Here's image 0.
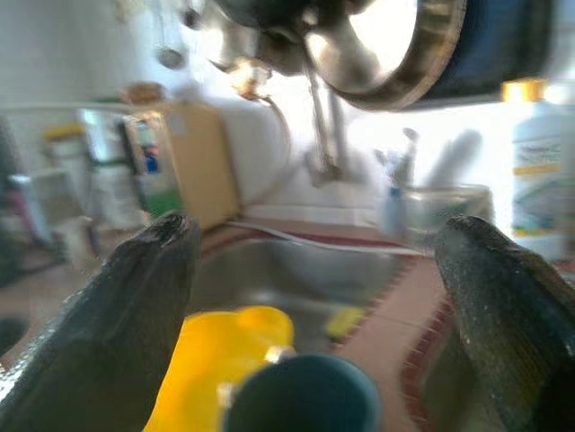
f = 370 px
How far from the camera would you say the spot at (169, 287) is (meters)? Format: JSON {"answer_m": 0.077}
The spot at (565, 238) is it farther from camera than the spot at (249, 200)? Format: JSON {"answer": false}
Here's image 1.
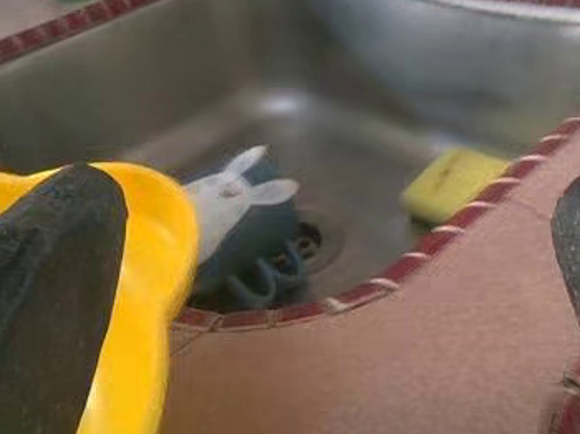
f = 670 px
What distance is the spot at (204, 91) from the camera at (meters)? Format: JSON {"answer_m": 0.638}
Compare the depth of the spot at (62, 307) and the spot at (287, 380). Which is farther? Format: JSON {"answer": "spot at (287, 380)"}
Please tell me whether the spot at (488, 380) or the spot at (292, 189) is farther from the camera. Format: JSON {"answer": "spot at (292, 189)"}
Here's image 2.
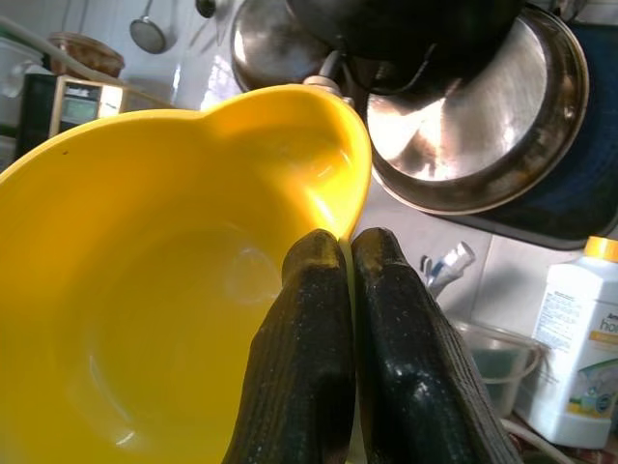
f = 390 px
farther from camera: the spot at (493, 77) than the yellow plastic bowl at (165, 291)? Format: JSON {"answer": true}
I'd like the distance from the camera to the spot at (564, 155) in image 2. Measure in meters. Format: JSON {"answer_m": 0.441}
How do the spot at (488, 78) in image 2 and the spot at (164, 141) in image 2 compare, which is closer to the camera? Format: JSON {"answer": "spot at (164, 141) in image 2"}
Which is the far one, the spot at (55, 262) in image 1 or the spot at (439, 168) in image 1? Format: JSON {"answer": "spot at (439, 168) in image 1"}
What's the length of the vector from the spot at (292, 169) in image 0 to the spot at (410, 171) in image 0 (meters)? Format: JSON {"answer_m": 0.284}
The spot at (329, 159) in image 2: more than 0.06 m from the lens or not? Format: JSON {"answer": true}
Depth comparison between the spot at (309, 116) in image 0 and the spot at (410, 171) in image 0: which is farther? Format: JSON {"answer": "spot at (309, 116) in image 0"}
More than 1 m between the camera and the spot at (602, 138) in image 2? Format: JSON {"answer": false}
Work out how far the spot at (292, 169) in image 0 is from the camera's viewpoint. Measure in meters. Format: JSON {"answer_m": 0.796}
